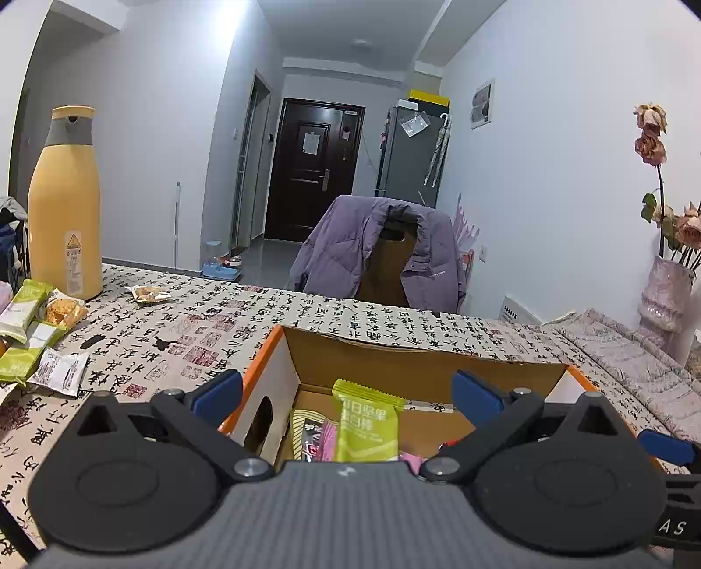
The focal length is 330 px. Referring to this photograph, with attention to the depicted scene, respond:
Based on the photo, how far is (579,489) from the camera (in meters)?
0.042

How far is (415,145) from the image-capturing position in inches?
107.44

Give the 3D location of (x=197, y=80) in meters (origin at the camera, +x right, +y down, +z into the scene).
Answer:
(-1.226, -1.723, 2.048)

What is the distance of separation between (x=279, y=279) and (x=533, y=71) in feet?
8.517

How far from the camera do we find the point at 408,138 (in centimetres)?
270.8

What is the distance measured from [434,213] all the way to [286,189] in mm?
3701

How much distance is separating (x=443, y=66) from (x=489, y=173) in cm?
208.8

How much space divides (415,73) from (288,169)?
86.31 inches

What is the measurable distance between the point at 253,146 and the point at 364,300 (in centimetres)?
316.0

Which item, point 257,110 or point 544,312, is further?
point 257,110

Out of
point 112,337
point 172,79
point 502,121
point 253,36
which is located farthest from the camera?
point 253,36

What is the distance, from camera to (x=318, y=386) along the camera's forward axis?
12.73 inches

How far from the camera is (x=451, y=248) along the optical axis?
114.1 cm

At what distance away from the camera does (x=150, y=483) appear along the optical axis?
0.150 feet

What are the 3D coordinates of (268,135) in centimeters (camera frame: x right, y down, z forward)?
(-104.8, -205.3, 387.7)

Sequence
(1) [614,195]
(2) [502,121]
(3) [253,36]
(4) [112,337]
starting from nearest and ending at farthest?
1. (4) [112,337]
2. (1) [614,195]
3. (2) [502,121]
4. (3) [253,36]

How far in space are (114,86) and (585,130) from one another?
345.0cm

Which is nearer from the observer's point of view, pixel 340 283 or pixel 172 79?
pixel 340 283

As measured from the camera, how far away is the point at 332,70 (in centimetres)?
367.3

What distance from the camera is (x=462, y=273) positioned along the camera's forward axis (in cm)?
117.7

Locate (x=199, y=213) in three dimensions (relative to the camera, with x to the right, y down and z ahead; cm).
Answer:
(-120.4, -63.8, 241.5)

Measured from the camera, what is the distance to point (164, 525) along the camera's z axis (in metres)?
0.037

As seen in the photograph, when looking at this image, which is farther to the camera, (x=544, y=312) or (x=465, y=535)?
(x=544, y=312)
